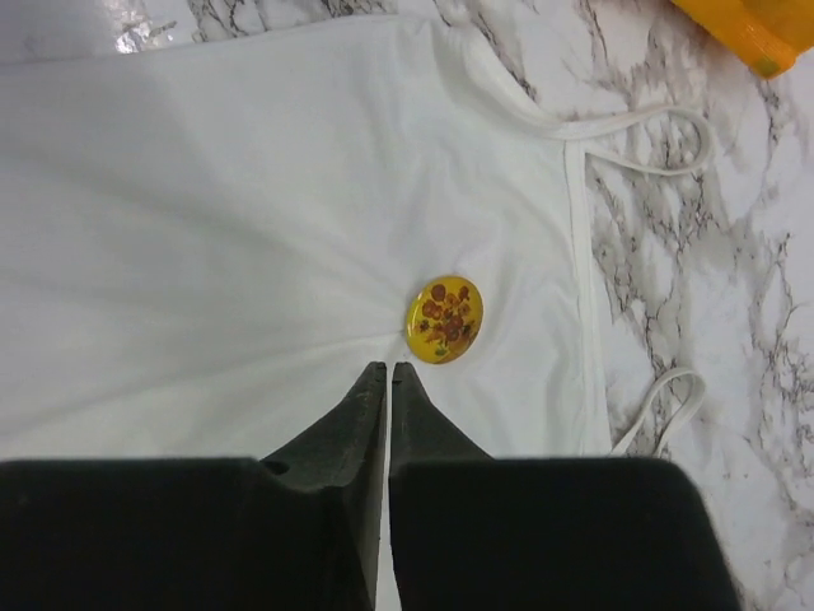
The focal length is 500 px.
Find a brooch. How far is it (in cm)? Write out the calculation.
Pixel: (444, 318)
Endpoints: (444, 276), (444, 363)
Apparent size = 363 - 276 = 87 px
Physical size: about 4.3 cm
Depth = focal length * physical size / apparent size = 500 * 4.3 / 87 = 24.7 cm
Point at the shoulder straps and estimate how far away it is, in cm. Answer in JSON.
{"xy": [636, 140], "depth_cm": 27.0}
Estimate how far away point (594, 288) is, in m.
0.277
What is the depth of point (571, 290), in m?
0.271
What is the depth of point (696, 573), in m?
0.030
